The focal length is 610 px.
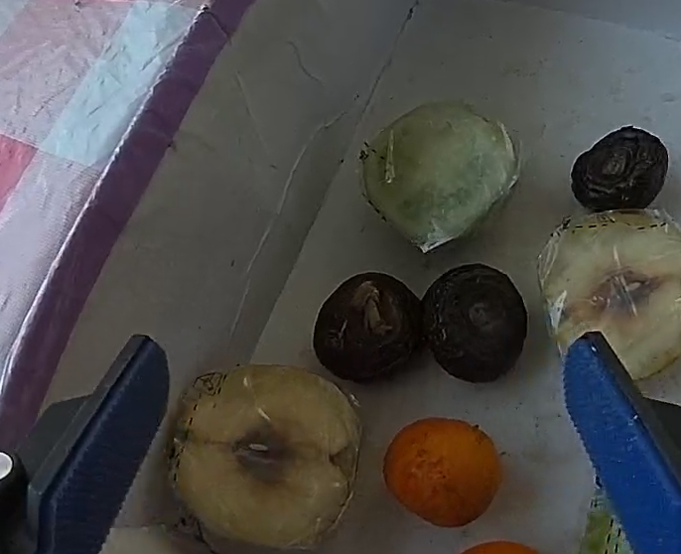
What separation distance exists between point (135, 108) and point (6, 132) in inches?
1.86

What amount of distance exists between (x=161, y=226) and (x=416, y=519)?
132 mm

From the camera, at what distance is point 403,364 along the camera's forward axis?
226 millimetres

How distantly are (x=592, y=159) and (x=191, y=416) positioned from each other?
0.18 m

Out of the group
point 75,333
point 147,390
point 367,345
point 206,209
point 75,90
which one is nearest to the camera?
point 147,390

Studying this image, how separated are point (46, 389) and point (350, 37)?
18.2 centimetres

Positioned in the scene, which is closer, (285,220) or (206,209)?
(206,209)

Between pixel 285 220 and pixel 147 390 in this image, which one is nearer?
pixel 147 390

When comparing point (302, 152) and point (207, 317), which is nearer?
point (207, 317)

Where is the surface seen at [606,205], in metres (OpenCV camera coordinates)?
(0.100, -0.025, 0.215)

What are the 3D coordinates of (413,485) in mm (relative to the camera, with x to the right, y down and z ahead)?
(22, 65, 180)

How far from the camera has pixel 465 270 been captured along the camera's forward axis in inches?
8.38

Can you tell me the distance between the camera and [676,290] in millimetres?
188

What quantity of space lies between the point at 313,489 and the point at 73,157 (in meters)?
0.12

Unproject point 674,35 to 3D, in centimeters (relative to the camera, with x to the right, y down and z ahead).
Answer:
(16.8, -11.6, 25.6)

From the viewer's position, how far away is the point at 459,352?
0.664 feet

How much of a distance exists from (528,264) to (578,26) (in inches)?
5.21

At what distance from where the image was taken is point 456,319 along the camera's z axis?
0.670 ft

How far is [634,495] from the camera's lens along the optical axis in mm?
80

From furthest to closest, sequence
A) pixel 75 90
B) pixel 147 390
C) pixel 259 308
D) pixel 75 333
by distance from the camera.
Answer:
pixel 259 308
pixel 75 90
pixel 75 333
pixel 147 390

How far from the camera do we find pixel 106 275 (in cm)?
14.8

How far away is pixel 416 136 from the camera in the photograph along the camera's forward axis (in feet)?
0.75

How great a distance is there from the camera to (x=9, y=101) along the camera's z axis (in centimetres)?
16.8
